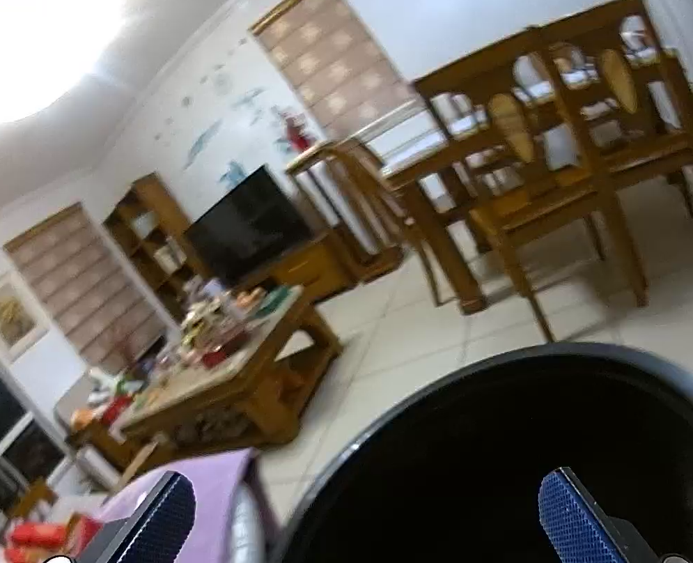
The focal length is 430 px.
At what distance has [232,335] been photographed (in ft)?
7.32

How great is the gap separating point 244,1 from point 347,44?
44.55 inches

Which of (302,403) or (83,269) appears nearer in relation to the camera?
(302,403)

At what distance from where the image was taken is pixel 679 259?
1.46 metres

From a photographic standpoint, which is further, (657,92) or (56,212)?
(56,212)

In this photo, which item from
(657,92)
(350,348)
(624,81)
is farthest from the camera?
(350,348)

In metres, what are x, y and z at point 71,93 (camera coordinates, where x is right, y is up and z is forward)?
(-2.415, 1.812, 3.030)

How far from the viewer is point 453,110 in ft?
11.00

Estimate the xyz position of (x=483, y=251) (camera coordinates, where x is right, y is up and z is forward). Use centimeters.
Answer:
(88.4, 21.7, 273.4)

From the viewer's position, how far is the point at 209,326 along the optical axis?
2.63 meters

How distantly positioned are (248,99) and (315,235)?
1539mm

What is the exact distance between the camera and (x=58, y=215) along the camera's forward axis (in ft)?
13.63

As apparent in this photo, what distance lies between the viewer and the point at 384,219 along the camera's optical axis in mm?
3714

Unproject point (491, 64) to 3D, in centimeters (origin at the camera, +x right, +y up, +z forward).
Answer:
(44.2, 71.2, 120.2)

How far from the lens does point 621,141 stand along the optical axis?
1.45m

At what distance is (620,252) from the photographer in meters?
1.42

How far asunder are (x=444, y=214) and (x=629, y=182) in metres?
0.92

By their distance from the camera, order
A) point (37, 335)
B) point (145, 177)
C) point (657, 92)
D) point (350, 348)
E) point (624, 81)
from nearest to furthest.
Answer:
1. point (624, 81)
2. point (657, 92)
3. point (350, 348)
4. point (37, 335)
5. point (145, 177)

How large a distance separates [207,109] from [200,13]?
3.418ft

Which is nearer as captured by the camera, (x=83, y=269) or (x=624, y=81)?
(x=624, y=81)

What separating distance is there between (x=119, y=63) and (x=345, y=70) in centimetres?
205.4

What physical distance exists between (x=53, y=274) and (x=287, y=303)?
10.365ft

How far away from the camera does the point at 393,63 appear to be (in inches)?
132.90
